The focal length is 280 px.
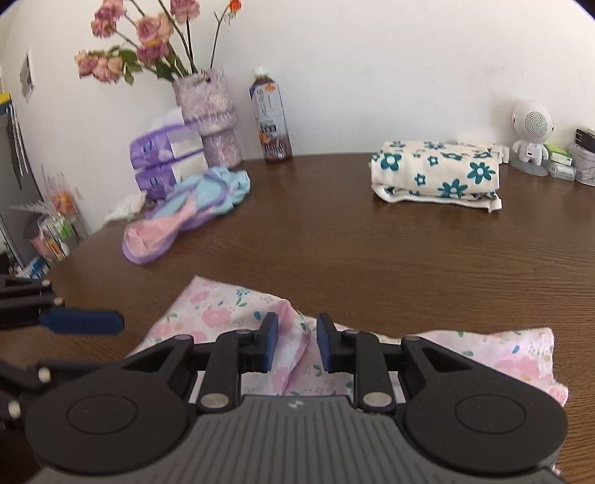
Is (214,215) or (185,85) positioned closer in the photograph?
(214,215)

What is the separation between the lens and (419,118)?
0.461 meters

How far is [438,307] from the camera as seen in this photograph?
0.203 meters

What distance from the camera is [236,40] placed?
510 millimetres

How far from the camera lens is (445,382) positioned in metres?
0.057

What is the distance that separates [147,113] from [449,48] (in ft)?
3.008

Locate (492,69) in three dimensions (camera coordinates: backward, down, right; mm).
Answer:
(-334, -341, 362)

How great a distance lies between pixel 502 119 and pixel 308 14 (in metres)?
0.444

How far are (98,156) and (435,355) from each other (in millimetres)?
1486

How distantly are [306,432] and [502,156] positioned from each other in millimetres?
588

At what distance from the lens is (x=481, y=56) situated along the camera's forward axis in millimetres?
330

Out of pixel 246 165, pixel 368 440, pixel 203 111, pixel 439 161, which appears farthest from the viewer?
pixel 246 165

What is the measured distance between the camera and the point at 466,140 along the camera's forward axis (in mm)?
439

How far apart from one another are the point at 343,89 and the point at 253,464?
59.7cm

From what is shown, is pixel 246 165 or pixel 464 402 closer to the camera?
pixel 464 402

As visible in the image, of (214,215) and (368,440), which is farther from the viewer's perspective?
(214,215)

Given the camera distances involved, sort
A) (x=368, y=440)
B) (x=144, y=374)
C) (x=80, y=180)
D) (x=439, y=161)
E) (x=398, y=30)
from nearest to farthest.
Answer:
(x=368, y=440) < (x=144, y=374) < (x=439, y=161) < (x=398, y=30) < (x=80, y=180)

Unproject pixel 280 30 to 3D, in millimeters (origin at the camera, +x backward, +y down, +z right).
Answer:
(-464, -484, -38)

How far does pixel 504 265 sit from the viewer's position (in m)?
0.217

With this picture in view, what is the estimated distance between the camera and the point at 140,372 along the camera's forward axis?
0.062 metres

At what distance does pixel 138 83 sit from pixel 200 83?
464 mm

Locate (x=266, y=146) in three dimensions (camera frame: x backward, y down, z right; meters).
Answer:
(-0.577, -0.234, -0.068)

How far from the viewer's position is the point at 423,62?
0.395 metres
